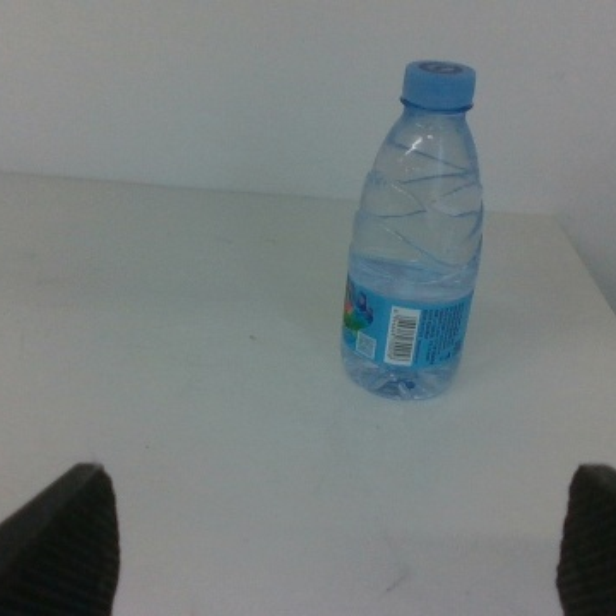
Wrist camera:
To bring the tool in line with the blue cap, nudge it right.
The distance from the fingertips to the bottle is 26.4 centimetres.
